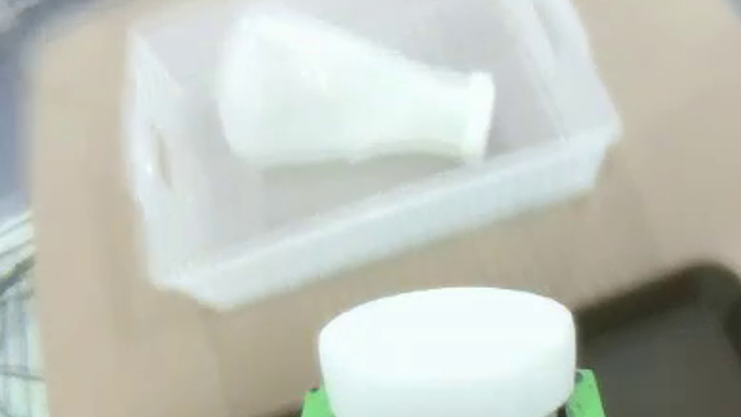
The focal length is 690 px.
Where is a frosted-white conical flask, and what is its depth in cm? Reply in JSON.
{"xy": [309, 90], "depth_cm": 41.3}
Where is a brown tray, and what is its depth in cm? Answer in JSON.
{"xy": [698, 385], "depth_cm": 38.9}
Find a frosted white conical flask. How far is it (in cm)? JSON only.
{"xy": [448, 383], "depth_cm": 11.2}
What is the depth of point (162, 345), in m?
0.447
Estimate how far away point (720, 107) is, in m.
0.460
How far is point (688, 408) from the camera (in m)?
0.384
